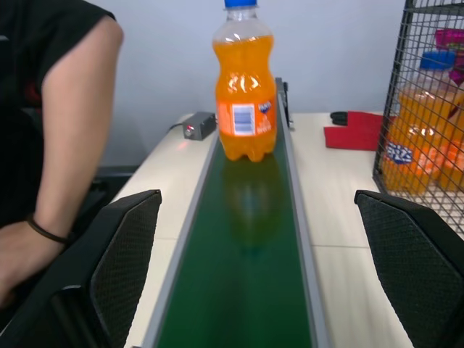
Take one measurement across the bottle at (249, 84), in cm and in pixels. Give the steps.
Real size ≈ 6.0 cm
Opposite edges: (216, 86), (274, 83)
Size in the image = √((274 − 216)² + (86 − 83)²) = 58 px
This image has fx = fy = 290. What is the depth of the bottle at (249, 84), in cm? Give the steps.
Distance = focal length × real size / size in the image = 290 × 6.0 / 58 = 30.0 cm
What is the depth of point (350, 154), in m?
0.45
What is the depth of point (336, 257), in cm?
27.6
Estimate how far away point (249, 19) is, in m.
0.27
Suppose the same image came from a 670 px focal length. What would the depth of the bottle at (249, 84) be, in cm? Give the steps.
Distance = focal length × real size / size in the image = 670 × 6.0 / 58 = 69.3 cm
